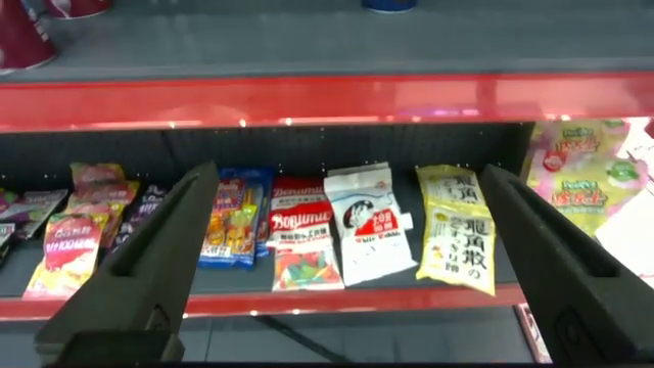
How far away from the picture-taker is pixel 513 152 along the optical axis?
0.749 m

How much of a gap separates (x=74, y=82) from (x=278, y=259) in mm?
412

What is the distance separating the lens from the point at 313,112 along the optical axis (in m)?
0.296

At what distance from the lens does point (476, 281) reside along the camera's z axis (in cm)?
57.3

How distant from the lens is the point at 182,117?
29.6cm

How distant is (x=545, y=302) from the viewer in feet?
0.293

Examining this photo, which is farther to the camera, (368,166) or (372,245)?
(368,166)

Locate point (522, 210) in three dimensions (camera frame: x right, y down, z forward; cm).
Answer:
(6.0, 0.6, 10.0)

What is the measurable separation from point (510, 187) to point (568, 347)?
1.94 inches

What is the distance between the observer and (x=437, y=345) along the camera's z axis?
0.886 metres

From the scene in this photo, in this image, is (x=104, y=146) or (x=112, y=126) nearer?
(x=112, y=126)

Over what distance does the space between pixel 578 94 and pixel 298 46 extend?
10.06 inches

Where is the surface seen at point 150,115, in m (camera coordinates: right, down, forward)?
(-0.152, -0.066, 0.294)

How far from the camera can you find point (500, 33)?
1.092 feet

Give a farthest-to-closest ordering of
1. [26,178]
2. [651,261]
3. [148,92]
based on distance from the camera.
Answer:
1. [26,178]
2. [651,261]
3. [148,92]

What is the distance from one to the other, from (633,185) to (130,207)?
3.040ft

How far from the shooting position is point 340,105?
0.294 m

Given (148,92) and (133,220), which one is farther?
(133,220)

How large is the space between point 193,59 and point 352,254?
0.420 metres

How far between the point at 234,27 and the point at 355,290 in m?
0.448

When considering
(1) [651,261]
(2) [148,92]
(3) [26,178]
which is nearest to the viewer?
(2) [148,92]

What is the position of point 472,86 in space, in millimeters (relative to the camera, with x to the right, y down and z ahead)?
(129, -90, 288)

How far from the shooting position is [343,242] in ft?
2.032
